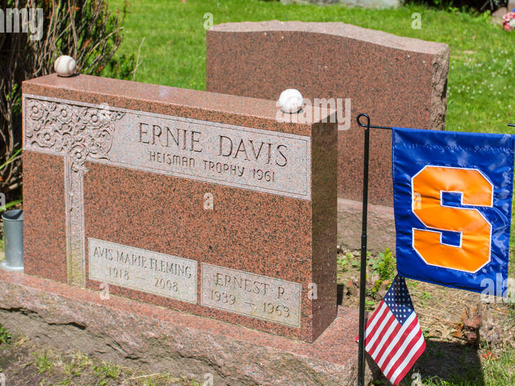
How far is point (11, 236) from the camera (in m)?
4.77
